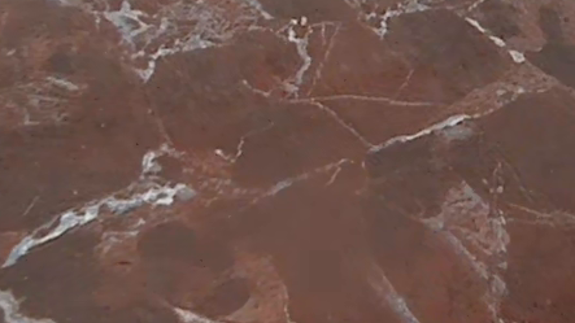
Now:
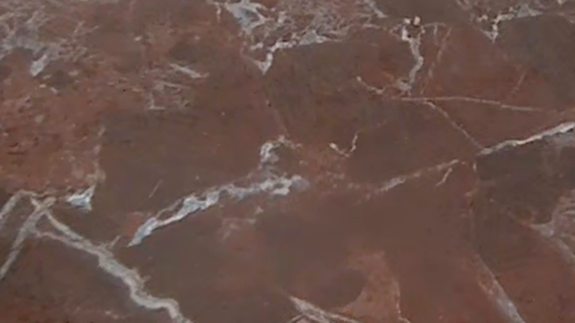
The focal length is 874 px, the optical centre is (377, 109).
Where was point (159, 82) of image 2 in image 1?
[34, 96]
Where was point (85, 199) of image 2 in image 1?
out of view
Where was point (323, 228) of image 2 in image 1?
[208, 236]
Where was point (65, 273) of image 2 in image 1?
out of view
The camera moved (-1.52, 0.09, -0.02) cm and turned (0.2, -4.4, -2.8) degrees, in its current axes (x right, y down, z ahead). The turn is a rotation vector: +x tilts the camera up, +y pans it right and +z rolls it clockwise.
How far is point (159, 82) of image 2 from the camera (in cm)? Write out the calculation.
Match in image 1: (34, 96)
Lens distortion: small
With the camera's turn undone = (34, 96) rotated by (-0.2, 4.4, 2.8) degrees = (110, 85)
Parallax in x = 110 − 159 = -49 px
Pixels from centre = 110 − 377 = -267 px
Depth = (focal length × move right − pixels from centre × move ahead) ÷ parallax = (874 × (-1.52) − (-267) × (-0.02)) ÷ (-49) = (-1328.48 − 5.34) ÷ (-49) = -1333.82 ÷ (-49) = 27.2 cm
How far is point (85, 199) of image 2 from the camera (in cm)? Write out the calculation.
Match in image 1: out of view, so can't triangulate
Depth ≈ 24.6 cm
